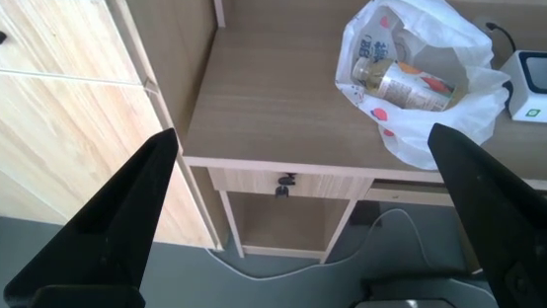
- Which object, the spot at (413,237) or the spot at (264,68), has more distance to the camera?
- My answer is the spot at (413,237).
- As seen in the photo, which lies farther from the camera: the spot at (312,2) or the spot at (1,192)?
- The spot at (1,192) is the farther one.
- Farther one, the spot at (275,277) or the spot at (375,62)?
- The farther one is the spot at (275,277).
- distance from camera to the spot at (432,43) in millimetres?
- 592 mm, roughly.
- How far is the spot at (1,192) located from the spot at (413,237) in millimetres?
- About 1302 mm.
